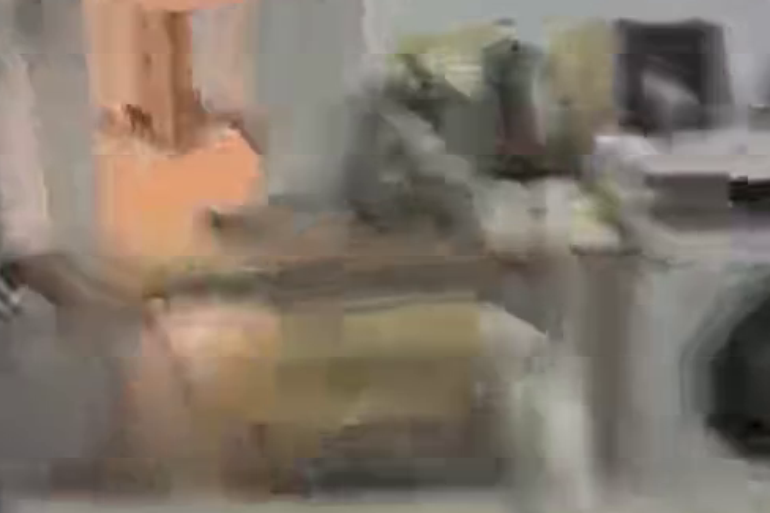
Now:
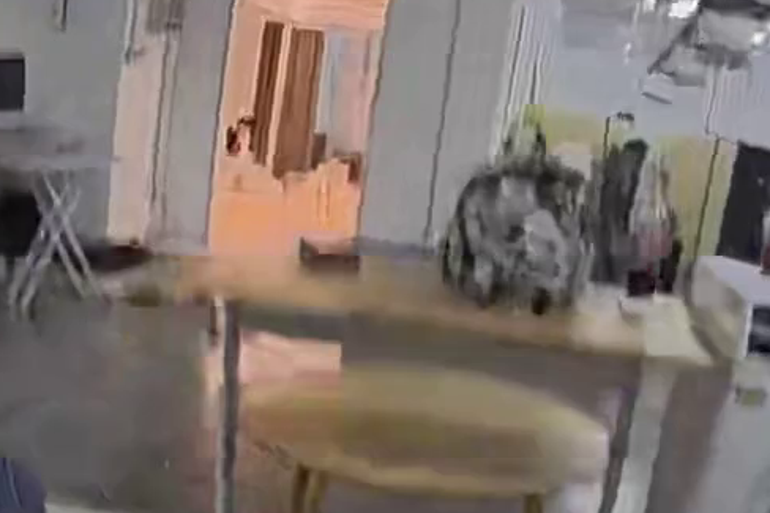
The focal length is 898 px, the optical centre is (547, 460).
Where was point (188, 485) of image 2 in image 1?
[147, 462]
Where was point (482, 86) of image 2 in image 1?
[353, 22]
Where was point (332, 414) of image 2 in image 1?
[271, 369]
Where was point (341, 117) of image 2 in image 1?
[220, 83]
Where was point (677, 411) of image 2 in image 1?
[592, 292]
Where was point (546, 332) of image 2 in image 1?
[458, 246]
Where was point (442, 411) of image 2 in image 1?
[376, 343]
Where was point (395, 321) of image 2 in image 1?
[311, 269]
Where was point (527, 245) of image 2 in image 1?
[423, 167]
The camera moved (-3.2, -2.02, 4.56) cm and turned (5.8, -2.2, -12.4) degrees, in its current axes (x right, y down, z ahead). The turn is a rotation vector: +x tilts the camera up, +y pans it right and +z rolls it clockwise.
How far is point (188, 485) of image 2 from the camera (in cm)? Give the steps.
Same point in image 1: (147, 462)
Lens distortion: too large to triangulate
Estimated depth ~ 238.4 cm
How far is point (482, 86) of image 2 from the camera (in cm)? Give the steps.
Same point in image 1: (353, 22)
Lens distortion: too large to triangulate
Estimated depth ~ 583.2 cm
